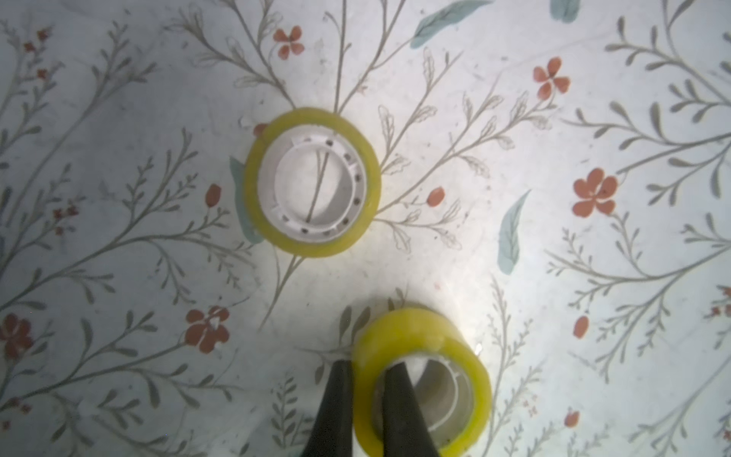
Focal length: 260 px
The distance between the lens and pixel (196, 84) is 0.098 m.
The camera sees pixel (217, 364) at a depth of 0.102 m.
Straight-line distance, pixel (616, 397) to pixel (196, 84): 0.206 m.
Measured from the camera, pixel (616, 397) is 0.106 m away.
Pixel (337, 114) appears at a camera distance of 0.099 m.
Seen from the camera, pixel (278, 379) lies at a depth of 0.103 m.
